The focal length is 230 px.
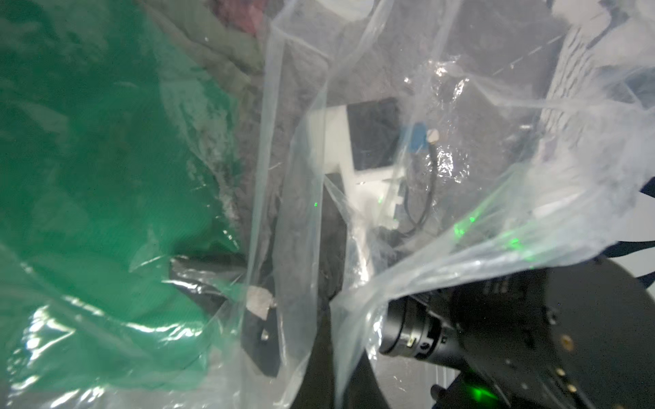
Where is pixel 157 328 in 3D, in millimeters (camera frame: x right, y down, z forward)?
(-101, 70, 135)

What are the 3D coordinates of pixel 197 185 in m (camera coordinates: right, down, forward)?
(-0.079, -0.009, 0.138)

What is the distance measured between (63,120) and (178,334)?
12.4cm

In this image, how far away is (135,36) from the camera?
4.68 inches

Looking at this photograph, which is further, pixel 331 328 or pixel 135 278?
pixel 135 278

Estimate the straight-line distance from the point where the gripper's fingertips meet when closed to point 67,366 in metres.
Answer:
0.134

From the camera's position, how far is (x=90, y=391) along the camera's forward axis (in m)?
0.122

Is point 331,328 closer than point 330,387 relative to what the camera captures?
No

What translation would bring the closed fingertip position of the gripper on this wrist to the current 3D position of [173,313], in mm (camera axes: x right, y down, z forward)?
(-94, 13, 44)

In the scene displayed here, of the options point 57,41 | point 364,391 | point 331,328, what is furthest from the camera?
point 57,41

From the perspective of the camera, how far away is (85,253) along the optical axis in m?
0.114

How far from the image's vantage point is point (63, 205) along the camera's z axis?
10.9 centimetres

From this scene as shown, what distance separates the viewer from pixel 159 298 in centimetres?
13.3

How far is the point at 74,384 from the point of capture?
0.382 ft

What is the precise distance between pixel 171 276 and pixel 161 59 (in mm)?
116

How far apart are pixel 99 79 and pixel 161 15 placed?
0.046 meters

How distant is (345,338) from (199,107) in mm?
139

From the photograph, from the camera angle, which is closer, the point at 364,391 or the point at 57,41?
the point at 364,391

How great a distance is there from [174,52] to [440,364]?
9.19 inches

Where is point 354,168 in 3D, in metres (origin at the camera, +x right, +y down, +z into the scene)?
(0.022, -0.025, 0.186)

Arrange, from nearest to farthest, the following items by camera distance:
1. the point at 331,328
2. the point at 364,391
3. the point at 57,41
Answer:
the point at 364,391 < the point at 331,328 < the point at 57,41

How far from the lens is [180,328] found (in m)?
0.143

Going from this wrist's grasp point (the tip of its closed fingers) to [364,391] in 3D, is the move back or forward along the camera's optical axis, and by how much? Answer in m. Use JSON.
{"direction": "back", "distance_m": 0.036}

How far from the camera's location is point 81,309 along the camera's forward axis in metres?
0.114

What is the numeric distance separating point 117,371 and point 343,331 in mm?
138

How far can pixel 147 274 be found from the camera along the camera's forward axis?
0.129m

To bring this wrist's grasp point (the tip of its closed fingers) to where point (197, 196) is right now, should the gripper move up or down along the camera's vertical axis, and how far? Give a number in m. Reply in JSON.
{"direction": "up", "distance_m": 0.053}
